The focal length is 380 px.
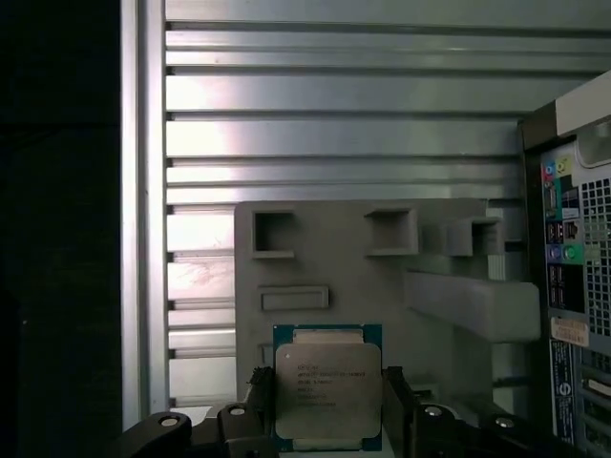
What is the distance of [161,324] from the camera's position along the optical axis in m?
0.311

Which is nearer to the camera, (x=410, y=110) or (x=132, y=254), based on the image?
(x=132, y=254)

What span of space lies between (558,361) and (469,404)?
8.3 centimetres

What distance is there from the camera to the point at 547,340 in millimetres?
317

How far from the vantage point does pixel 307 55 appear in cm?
33.1

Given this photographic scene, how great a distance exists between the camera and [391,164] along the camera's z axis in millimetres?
332

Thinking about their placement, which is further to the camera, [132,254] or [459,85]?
[459,85]

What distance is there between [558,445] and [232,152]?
287 mm

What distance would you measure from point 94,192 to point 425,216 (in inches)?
42.43

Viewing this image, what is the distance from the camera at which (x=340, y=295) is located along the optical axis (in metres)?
0.317

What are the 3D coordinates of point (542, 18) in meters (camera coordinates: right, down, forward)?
(0.222, -0.201, 0.348)

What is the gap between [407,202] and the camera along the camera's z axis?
0.329 metres

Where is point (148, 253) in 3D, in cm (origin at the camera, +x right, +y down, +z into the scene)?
(-12.9, 1.6, 31.3)

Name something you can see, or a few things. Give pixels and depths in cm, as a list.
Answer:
- cpu (327, 381): 15.1 cm

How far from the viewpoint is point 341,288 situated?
12.49 inches

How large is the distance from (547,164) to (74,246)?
1196 millimetres

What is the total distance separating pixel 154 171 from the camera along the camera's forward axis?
31.6 centimetres
